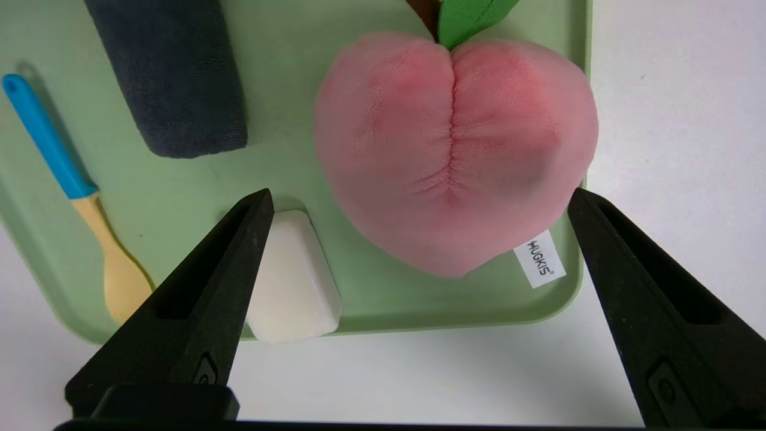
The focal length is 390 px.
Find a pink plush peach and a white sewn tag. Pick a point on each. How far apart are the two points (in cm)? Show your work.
Pink plush peach: pixel (456, 132), depth ≈ 14.4 cm
White sewn tag: pixel (535, 252), depth ≈ 24.2 cm
Gap across the image ≈ 8.6 cm
Depth gap = 24.2 - 14.4 = 9.8 cm
Total distance = √(gap across the image² + depth gap²) = √(8.6² + 9.8²) = 13.0 cm
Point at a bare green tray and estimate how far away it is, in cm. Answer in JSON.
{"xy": [166, 196], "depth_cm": 25.9}
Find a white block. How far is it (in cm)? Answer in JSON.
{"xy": [294, 312], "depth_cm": 24.9}
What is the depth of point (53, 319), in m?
0.314
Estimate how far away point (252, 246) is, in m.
0.104
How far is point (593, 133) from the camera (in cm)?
15.8
